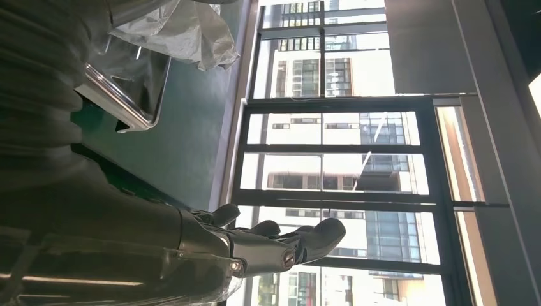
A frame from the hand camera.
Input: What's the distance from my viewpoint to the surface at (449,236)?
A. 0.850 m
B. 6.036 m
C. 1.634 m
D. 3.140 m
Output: C
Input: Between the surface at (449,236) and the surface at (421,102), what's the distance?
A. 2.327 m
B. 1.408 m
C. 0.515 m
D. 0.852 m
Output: D
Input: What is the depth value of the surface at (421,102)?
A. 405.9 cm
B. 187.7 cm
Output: B
